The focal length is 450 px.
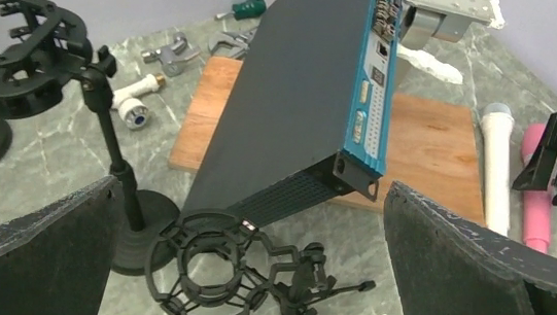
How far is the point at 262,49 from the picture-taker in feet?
2.120

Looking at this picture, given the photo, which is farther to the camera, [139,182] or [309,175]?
[139,182]

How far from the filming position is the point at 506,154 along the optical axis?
65.4 cm

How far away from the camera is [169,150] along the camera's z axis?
0.628 metres

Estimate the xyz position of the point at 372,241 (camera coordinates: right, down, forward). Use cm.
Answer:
(12.2, 10.9, 59.0)

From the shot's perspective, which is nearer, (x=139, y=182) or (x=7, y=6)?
(x=7, y=6)

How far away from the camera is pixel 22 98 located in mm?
319

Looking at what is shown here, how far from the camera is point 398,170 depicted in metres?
0.644

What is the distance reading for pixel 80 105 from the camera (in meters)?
0.654

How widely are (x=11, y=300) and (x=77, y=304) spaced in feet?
0.103

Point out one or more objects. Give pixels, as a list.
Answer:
- mount (212, 281)

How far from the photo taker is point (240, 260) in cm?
34.6

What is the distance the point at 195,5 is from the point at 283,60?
0.310 meters

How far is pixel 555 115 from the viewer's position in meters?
0.556

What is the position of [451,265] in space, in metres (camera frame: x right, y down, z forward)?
(0.036, 0.022, 0.094)

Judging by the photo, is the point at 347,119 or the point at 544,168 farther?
the point at 544,168

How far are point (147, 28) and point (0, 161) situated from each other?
1.039 ft

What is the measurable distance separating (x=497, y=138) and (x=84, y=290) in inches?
26.37
